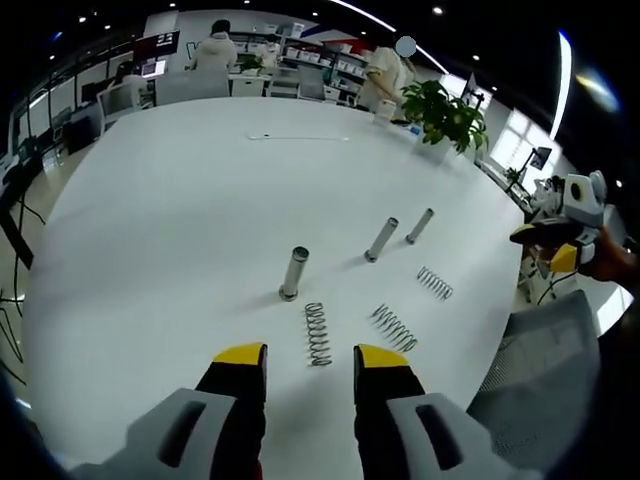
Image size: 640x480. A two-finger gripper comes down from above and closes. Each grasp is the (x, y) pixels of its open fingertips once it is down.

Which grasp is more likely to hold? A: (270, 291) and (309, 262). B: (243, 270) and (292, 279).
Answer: A

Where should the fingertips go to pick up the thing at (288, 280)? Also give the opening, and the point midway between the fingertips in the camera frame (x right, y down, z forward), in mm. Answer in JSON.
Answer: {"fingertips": [[275, 272], [311, 284]], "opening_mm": 30, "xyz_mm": [-17, 23, 163]}

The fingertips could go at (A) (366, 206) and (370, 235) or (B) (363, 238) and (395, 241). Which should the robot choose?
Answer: B

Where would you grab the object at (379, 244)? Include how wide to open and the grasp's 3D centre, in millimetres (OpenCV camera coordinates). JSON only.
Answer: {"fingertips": [[378, 232], [383, 252]], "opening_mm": 32, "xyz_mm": [71, -8, 221]}

